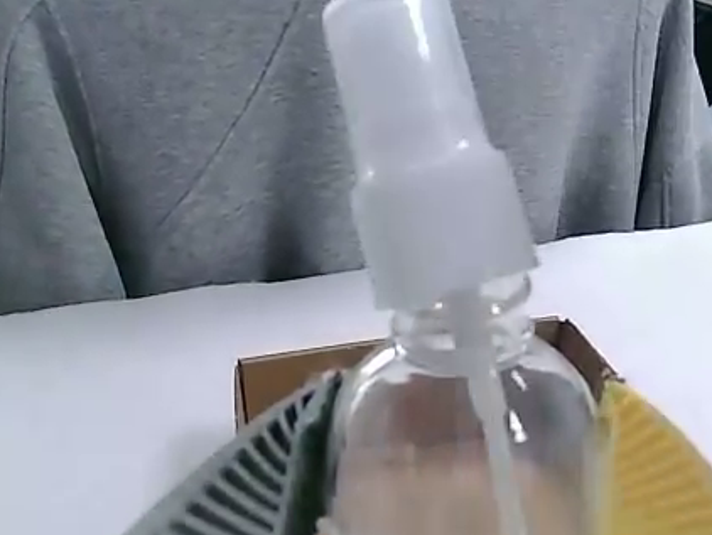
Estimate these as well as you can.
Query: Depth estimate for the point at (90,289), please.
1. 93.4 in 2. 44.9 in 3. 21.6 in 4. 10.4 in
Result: 3
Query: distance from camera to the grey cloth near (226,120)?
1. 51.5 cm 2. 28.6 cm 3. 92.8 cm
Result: 1
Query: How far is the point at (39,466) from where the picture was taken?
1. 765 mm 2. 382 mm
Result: 2
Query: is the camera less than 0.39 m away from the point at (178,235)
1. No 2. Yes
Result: 1
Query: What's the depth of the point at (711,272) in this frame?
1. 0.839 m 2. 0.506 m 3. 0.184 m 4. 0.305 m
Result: 2
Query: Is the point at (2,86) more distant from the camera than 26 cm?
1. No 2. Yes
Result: 2
